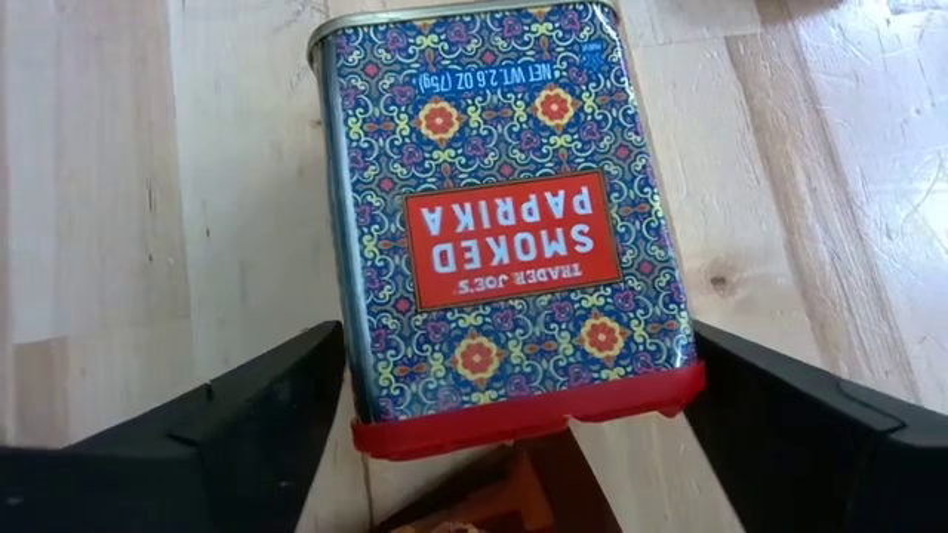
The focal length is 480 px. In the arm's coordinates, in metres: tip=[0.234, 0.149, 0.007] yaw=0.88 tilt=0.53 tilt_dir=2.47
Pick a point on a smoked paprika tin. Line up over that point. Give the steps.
Smoked paprika tin: at (519, 324)
Spot straight below the gripper: (518, 345)
Gap right in the image ≈ -0.003 m
Gap up in the image ≈ 0.002 m
Image right, in the arm's axes = (cos(yaw), sin(yaw)) = (cos(0.88), sin(0.88)) = (0.637, 0.771)
Image up, in the arm's axes = (-sin(yaw), cos(yaw)) = (-0.771, 0.637)
Move = gap right × image right + gap up × image up = -0.003 × (0.637, 0.771) + 0.002 × (-0.771, 0.637) = (-0.003, -0.001) m
Target = tip + move = (0.234, 0.149) + (-0.003, -0.001) = (0.231, 0.148) m
Length of the move = √((-0.003)² + (-0.001)²) = 0.003 m
Lined up already (within 0.02 m)? 0.003 < 0.02, so yes
